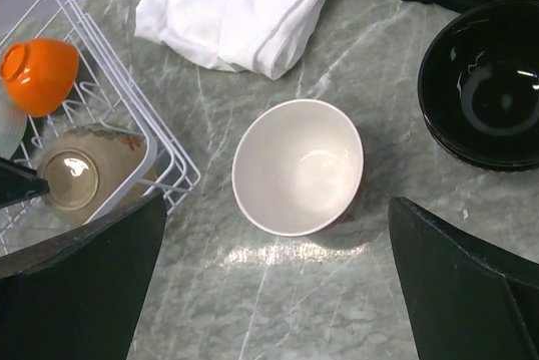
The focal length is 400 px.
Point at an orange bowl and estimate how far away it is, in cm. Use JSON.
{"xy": [38, 67], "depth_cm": 51.0}
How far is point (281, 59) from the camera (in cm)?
40.5
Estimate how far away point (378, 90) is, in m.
0.379
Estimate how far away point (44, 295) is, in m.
0.079
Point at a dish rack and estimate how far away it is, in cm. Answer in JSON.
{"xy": [38, 8], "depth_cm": 66.6}
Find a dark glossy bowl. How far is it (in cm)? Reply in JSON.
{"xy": [511, 75], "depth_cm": 28.6}
